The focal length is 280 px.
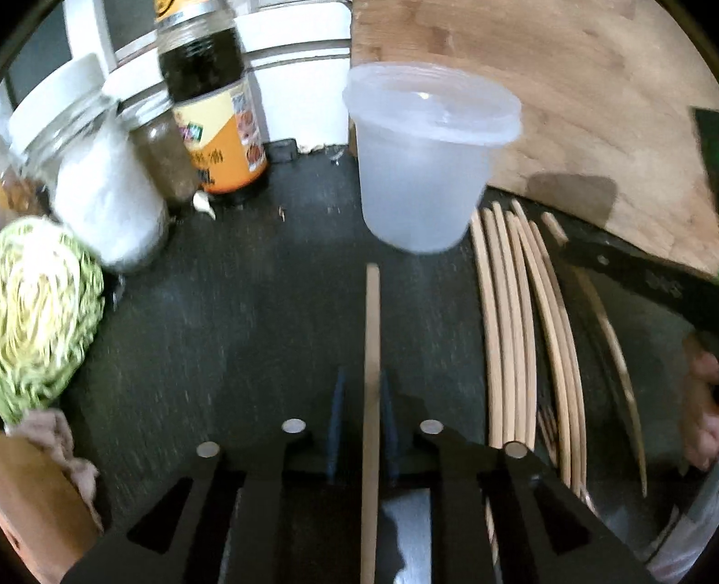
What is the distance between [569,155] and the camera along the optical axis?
16.7 cm

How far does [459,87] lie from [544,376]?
6.82 inches

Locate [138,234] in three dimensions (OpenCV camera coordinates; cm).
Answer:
(-15.7, -4.2, 15.2)

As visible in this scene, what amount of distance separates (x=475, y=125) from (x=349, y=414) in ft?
0.457

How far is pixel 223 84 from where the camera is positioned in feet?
0.414

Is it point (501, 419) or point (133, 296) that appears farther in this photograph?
point (133, 296)

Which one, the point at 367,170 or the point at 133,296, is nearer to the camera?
the point at 367,170

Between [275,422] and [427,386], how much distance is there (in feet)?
0.253

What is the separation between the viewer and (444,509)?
45 mm

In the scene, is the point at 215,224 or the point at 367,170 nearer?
the point at 367,170

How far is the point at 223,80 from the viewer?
4.89 inches

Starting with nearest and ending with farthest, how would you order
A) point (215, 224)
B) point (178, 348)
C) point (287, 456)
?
1. point (287, 456)
2. point (178, 348)
3. point (215, 224)

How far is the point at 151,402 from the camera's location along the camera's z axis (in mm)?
122

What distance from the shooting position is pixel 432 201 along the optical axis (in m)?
0.131

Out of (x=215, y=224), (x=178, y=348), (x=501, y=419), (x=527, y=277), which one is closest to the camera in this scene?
(x=501, y=419)

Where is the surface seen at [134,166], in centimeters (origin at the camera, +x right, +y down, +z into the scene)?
(-15.4, -8.8, 13.2)

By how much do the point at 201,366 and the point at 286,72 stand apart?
23.5 centimetres

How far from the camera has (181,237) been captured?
189 mm

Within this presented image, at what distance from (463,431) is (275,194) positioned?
0.210 meters

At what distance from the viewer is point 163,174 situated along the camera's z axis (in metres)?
0.173

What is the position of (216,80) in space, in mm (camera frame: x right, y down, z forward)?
(-89, -133, 122)

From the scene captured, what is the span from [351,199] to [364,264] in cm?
6.4

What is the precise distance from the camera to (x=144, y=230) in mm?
156
